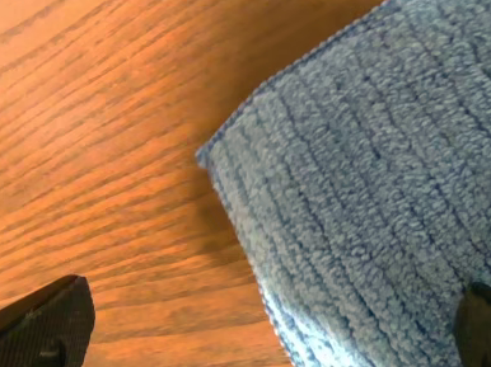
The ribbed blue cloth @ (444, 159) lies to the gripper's right.
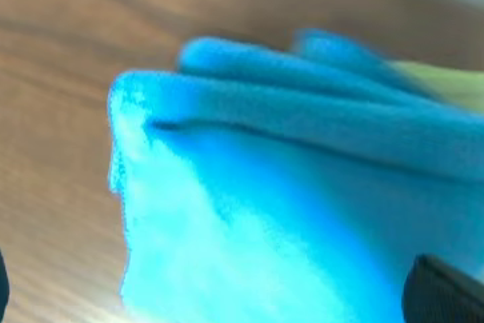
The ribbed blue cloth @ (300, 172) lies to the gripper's right.
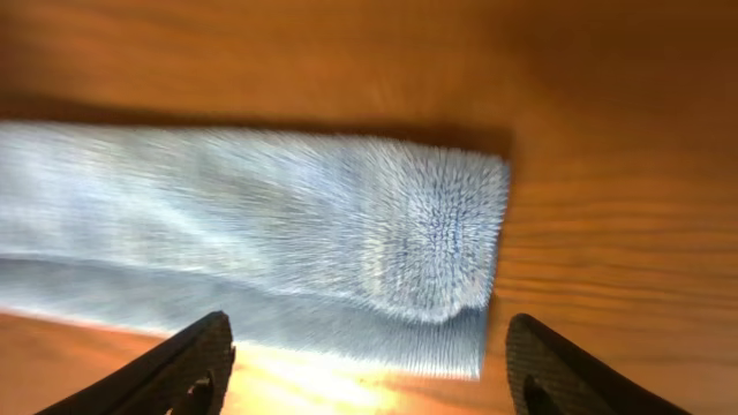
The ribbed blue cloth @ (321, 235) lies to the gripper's left.
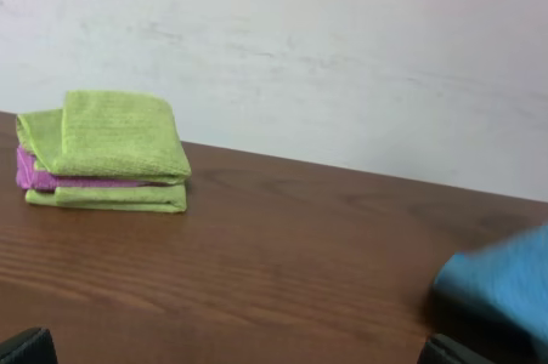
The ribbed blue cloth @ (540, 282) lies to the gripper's right.
